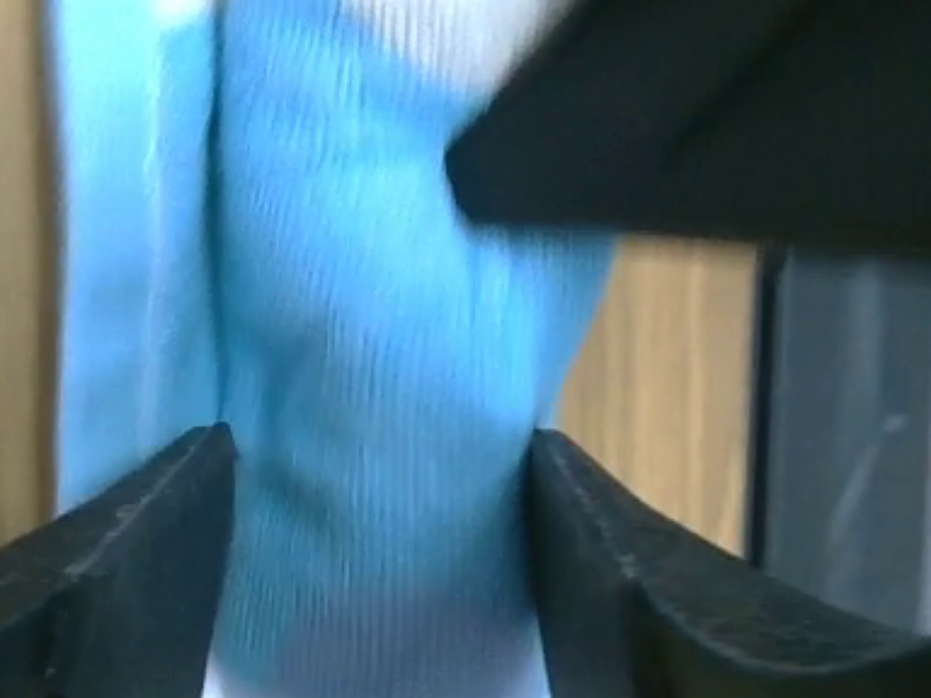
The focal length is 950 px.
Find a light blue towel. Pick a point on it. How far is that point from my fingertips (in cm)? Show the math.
Where the fingertips would meet: at (377, 446), depth ≈ 14.9 cm
Light blue towel: at (398, 340), depth ≈ 13.1 cm
Forward = object depth - fingertip depth = 13.1 - 14.9 = -1.8 cm
Right of the fingertips ≈ 0.4 cm
Down from the fingertips ≈ -1.7 cm
Straight-line distance = √(forward² + right² + down²) = √((-1.8)² + 0.4² + (-1.7)²) = 2.5 cm
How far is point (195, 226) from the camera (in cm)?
13.9
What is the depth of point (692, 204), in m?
0.115
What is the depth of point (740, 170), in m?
0.111
